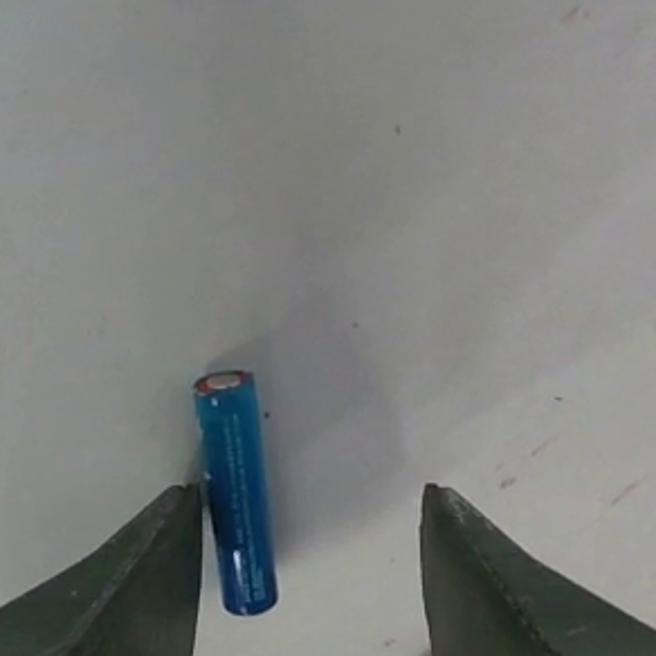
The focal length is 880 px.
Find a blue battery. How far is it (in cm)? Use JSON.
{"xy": [228, 410], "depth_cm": 14.1}
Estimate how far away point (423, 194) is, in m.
0.147
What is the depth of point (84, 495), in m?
0.147
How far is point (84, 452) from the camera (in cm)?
14.5
